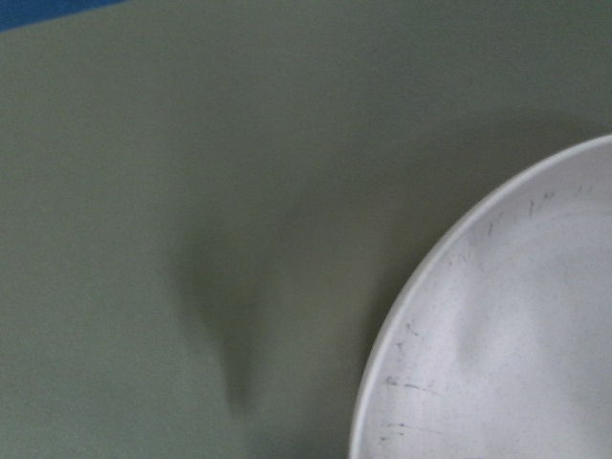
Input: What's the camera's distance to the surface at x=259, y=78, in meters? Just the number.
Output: 0.151
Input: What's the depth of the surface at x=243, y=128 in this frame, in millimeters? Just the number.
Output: 152
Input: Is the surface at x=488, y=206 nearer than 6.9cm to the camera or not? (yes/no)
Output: No
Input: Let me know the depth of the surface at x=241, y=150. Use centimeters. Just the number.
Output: 15.3
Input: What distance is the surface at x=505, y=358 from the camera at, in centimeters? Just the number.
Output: 18.4
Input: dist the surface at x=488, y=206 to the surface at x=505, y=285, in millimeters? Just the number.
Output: 47
